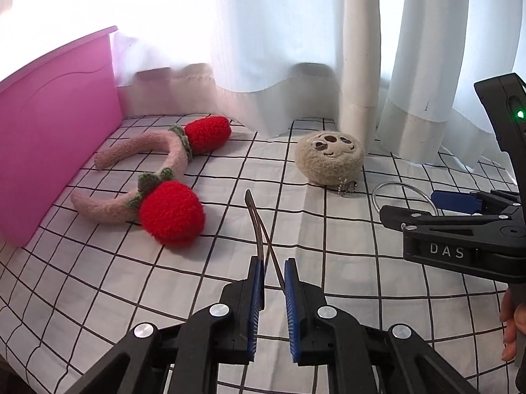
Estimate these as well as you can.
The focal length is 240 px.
[request] For moving the round tan plush sloth-face charm to the black grid, state the direction in the image: up or down.
[reply] down
[request] Is the round tan plush sloth-face charm too wide for the fingers, given they open to 35 mm?
[reply] yes
[request] Imagine someone sliding the round tan plush sloth-face charm over to the black grid. Right or left, in the image?
[reply] left
